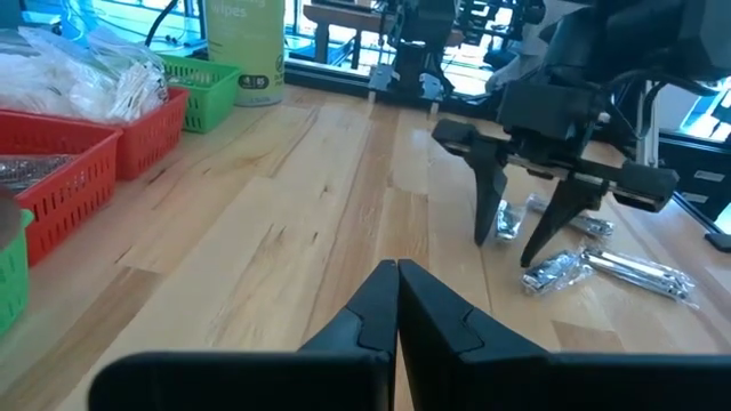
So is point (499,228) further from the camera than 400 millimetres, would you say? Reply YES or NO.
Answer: NO.
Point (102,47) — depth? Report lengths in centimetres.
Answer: 32.8
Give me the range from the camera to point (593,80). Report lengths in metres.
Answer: 0.285
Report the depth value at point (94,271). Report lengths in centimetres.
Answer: 23.8
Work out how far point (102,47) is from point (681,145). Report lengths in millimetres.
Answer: 809
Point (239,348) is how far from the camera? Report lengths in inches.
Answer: 8.2
